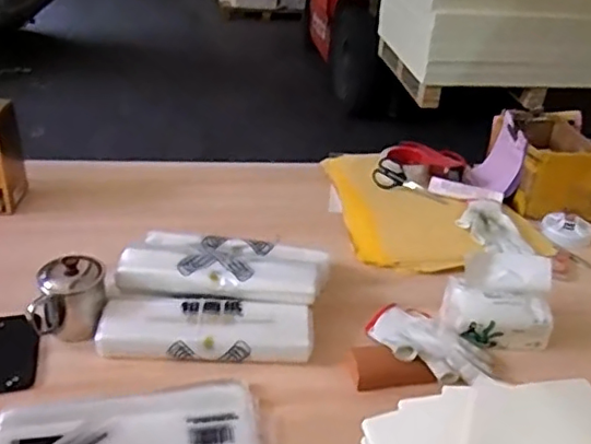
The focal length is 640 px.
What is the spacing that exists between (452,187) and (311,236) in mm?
319

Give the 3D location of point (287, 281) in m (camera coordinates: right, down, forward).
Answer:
(-0.011, 0.085, 0.919)

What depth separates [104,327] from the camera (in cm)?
88.0

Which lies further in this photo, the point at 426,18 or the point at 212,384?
the point at 426,18

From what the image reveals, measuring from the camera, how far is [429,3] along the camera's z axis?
89.01 inches

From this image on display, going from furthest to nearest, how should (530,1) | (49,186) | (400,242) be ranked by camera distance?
(530,1), (49,186), (400,242)

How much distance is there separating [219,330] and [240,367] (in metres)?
0.062

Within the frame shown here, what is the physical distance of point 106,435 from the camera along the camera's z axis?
69.8 cm

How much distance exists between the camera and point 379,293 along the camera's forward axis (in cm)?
103.6

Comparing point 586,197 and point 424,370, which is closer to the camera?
point 424,370

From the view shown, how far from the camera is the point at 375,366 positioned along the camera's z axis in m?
0.855

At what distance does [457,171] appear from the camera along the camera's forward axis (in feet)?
4.191

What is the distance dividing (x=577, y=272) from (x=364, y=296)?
1.267 feet

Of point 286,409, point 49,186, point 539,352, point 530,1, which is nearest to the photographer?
point 286,409

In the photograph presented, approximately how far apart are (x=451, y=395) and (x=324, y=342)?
289 millimetres

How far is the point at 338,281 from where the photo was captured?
105.5cm

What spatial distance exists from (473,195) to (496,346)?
15.68 inches

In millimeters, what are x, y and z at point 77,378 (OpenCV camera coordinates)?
(-281, 202, 841)

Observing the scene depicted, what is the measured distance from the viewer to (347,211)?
47.74 inches

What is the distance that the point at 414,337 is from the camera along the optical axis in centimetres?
88.7

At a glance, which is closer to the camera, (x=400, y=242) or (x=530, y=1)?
(x=400, y=242)

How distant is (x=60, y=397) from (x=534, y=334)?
643 millimetres

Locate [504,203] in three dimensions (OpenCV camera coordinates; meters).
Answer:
(0.403, -0.035, 1.222)
